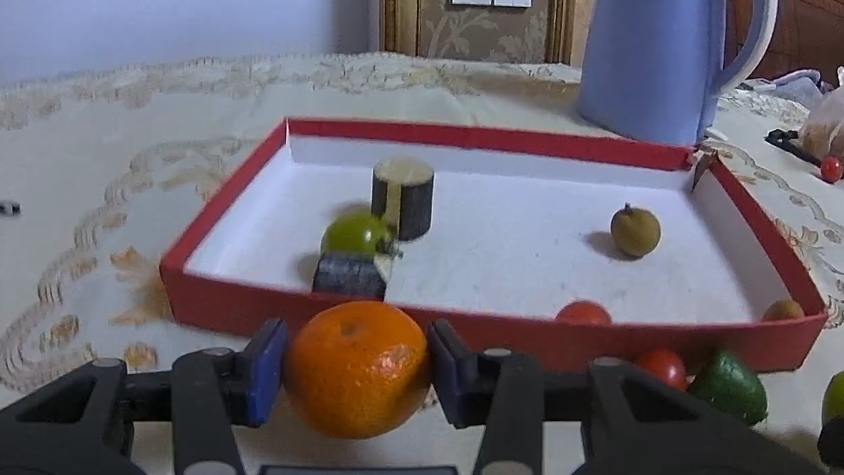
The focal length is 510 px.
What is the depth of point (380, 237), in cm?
23.0
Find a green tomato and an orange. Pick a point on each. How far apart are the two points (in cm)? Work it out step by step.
Green tomato: pixel (357, 231), depth: about 23.0 cm
Orange: pixel (357, 369), depth: about 12.3 cm
Difference across the image: about 3.0 cm
Depth difference = 23.0 - 12.3 = 10.7 cm
Distance = sqrt(difference across the image^2 + depth difference^2) = sqrt(3.0^2 + 10.7^2) = 11.1 cm
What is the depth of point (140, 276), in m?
0.246
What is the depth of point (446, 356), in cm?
11.9
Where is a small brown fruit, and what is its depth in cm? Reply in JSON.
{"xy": [636, 228], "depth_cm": 25.0}
